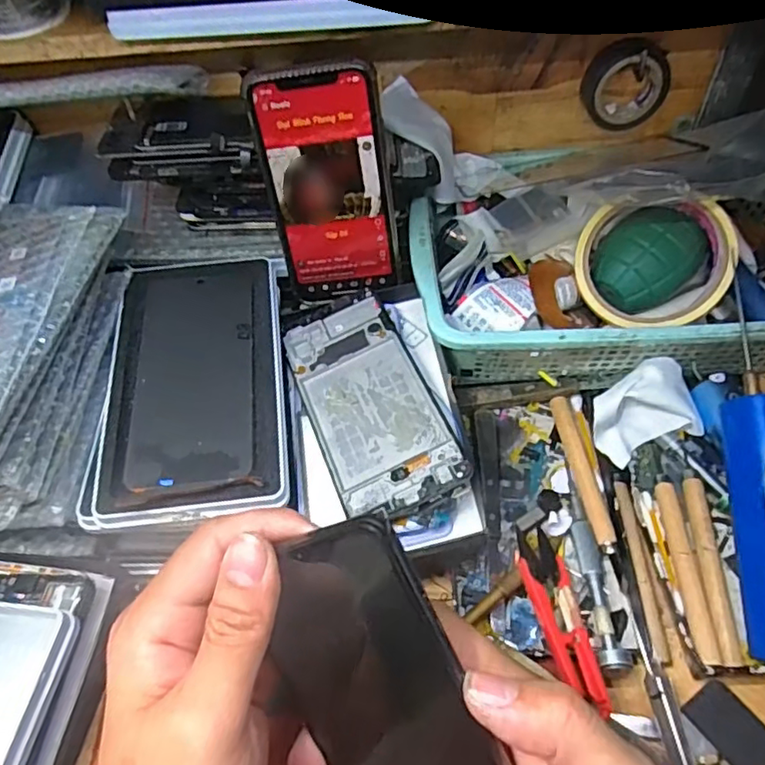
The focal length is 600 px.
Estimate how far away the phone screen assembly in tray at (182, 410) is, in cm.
35.9
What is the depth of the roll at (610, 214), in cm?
39.5
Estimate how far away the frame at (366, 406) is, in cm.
35.7
